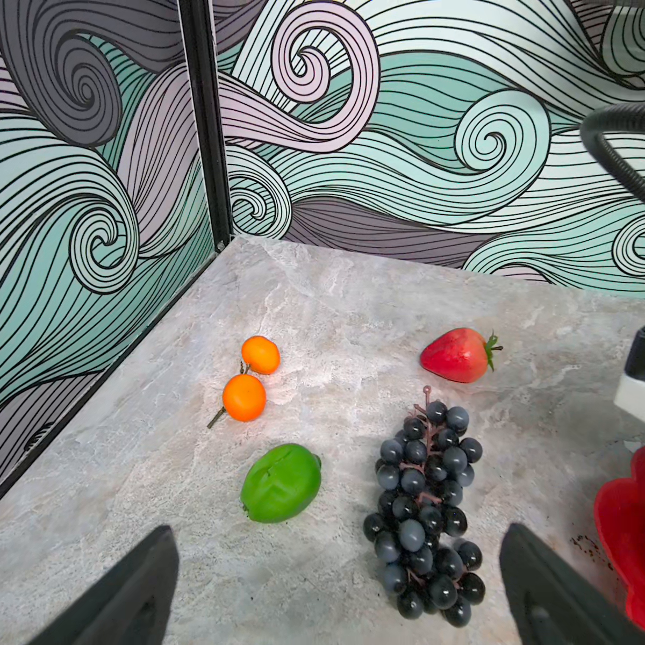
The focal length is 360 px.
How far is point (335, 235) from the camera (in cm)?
66.3
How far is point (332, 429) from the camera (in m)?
0.366
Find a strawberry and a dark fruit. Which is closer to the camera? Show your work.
Strawberry: at (459, 355), depth ~ 39.9 cm
Dark fruit: at (473, 589), depth ~ 25.2 cm
Depths: 25.2 < 39.9
Closer: dark fruit
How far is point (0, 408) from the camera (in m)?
0.339
